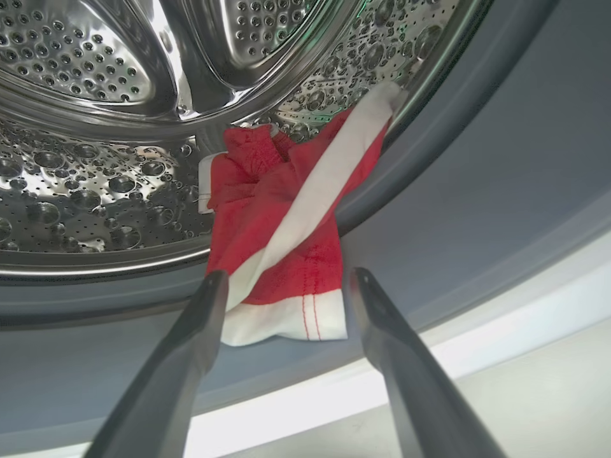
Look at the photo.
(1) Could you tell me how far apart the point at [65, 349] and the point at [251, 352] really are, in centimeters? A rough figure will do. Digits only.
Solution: 9
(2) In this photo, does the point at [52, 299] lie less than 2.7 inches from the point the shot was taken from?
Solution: Nope
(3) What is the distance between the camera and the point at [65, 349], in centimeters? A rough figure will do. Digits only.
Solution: 14
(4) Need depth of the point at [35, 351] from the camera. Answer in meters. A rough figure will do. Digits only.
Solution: 0.13
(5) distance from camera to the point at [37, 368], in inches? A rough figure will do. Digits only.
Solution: 5
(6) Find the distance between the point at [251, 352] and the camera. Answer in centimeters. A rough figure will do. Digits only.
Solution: 14
